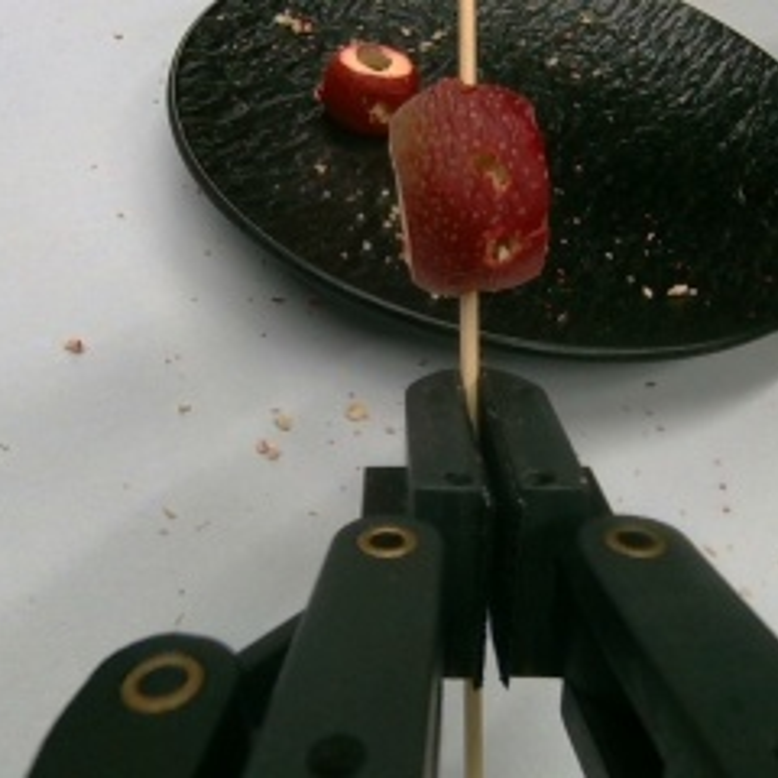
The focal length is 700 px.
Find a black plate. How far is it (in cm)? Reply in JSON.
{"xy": [708, 186], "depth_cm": 21.7}
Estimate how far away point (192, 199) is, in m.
0.202
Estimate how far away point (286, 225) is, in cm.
17.0
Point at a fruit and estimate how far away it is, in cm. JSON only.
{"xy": [468, 160], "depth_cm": 7.7}
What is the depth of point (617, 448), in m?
0.167
